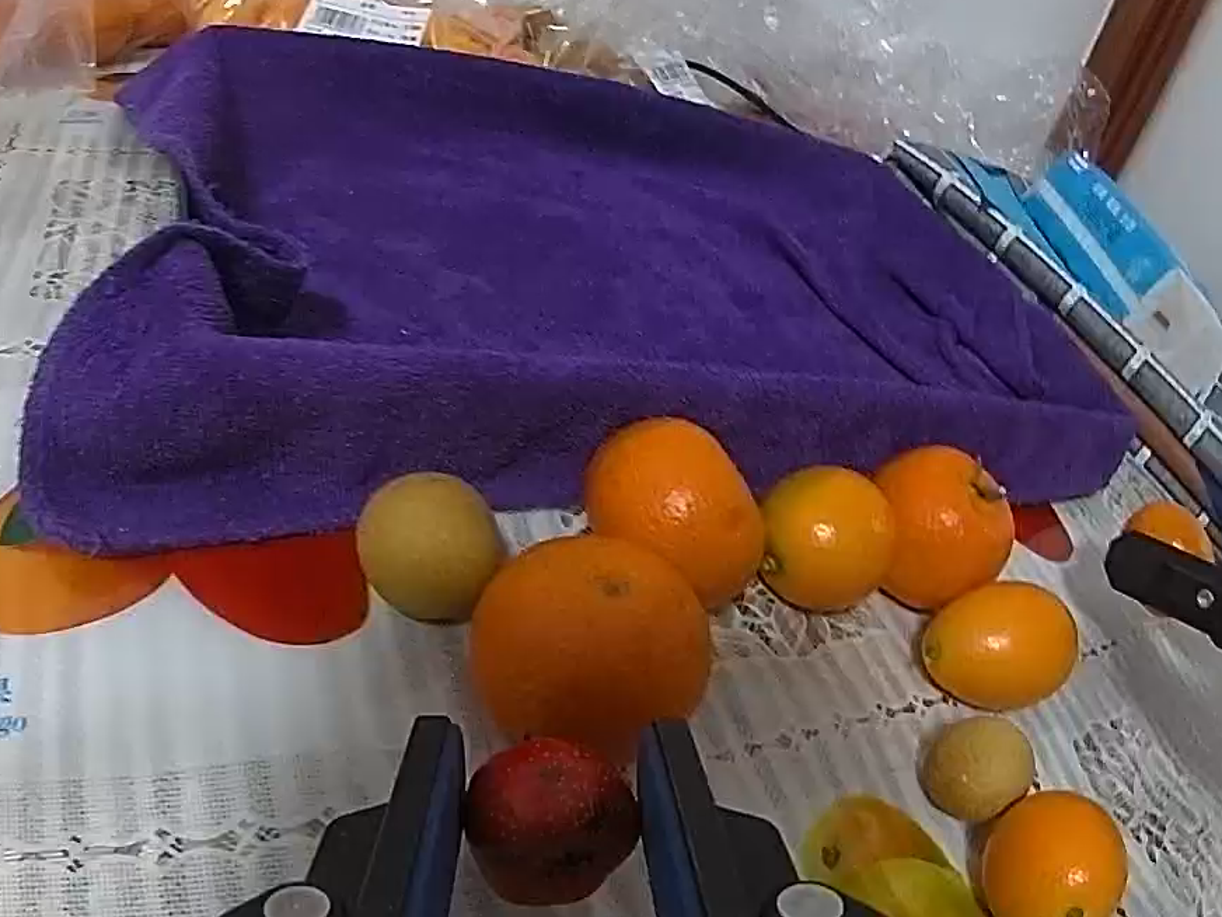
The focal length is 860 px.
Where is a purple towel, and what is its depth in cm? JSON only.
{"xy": [418, 257], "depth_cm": 24.4}
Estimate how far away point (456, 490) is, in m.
0.157
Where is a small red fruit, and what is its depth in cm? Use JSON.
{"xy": [550, 820], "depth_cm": 10.9}
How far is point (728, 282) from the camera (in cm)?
29.7
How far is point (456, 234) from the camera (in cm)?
26.0
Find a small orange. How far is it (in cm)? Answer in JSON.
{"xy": [667, 491], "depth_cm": 16.2}
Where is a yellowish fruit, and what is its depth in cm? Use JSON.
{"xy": [433, 547], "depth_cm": 15.1}
